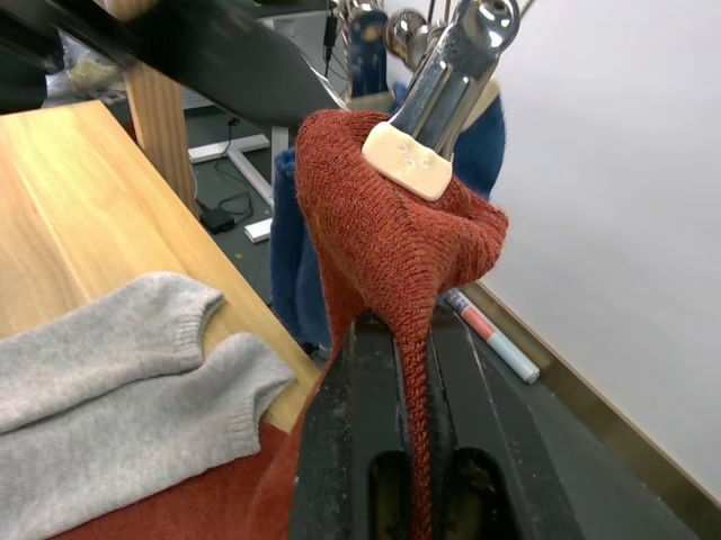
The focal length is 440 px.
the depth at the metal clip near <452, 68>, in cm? About 10.2 cm.
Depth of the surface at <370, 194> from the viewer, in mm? About 89 mm.
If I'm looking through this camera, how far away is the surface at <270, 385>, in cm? About 27.7 cm.
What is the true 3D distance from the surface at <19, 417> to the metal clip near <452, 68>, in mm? About 275 mm.
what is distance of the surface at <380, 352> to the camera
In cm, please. About 7.0 cm.
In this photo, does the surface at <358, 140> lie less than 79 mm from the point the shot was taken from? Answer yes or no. No.
